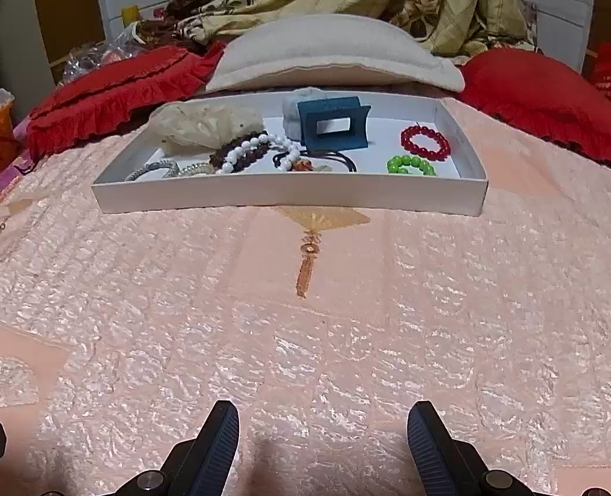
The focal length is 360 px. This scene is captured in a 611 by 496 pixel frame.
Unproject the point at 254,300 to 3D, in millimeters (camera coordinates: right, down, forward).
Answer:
(-30, 30, 208)

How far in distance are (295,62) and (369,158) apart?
9.83 inches

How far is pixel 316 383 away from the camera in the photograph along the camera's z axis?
0.165 m

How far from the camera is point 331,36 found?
0.478 meters

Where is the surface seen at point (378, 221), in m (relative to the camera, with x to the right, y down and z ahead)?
(0.052, -0.020, 0.260)

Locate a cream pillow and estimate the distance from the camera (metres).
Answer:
[332,52], 0.472 metres

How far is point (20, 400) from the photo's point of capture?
0.519ft

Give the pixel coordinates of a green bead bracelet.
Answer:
(413, 161)

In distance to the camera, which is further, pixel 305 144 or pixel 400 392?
pixel 305 144

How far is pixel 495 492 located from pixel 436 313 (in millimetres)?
143

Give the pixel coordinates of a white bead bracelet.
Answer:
(265,148)

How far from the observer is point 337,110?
1.082ft

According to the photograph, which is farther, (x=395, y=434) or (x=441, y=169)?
(x=441, y=169)

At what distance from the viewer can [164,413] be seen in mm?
155

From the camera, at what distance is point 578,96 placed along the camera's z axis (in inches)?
15.44

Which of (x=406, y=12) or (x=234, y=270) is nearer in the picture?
(x=234, y=270)

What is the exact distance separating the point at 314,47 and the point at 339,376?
1.565 feet

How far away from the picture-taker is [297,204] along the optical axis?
0.912ft

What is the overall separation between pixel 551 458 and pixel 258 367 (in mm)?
157

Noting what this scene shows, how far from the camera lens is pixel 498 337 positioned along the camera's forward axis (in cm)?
17.8
